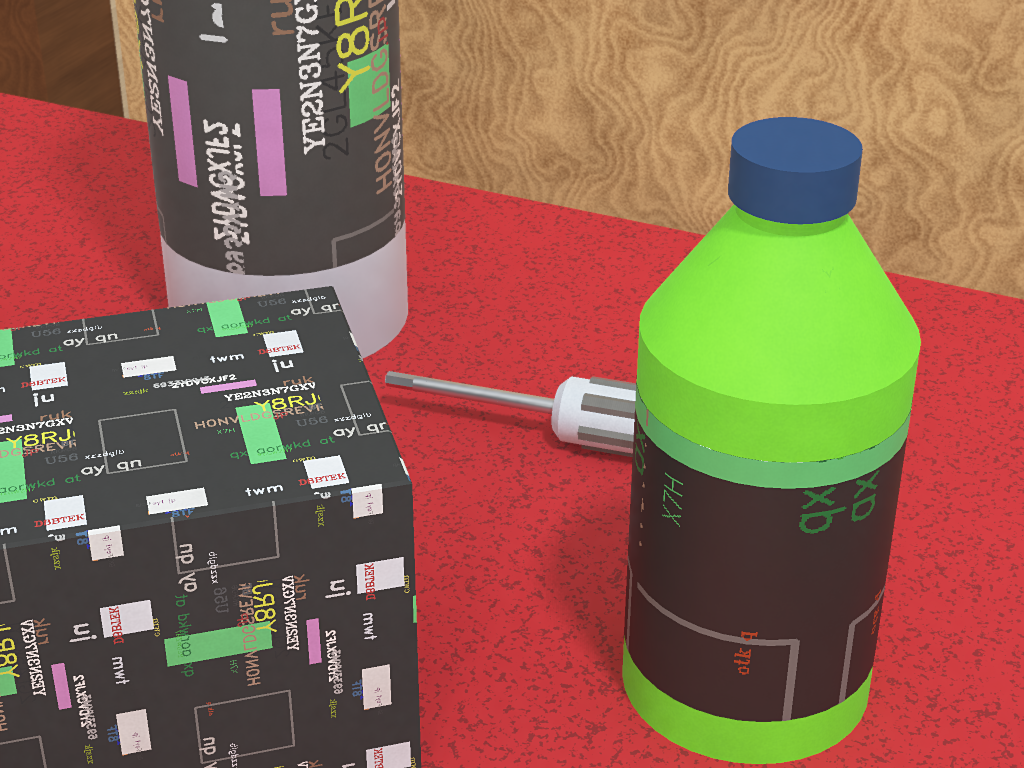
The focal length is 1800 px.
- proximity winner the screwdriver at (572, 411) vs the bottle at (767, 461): The bottle
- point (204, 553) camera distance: 41.1 centimeters
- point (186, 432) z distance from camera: 43.3 centimeters
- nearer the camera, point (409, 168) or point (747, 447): Point (747, 447)
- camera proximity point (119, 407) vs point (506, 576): Point (119, 407)
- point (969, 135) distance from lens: 85.9 centimeters
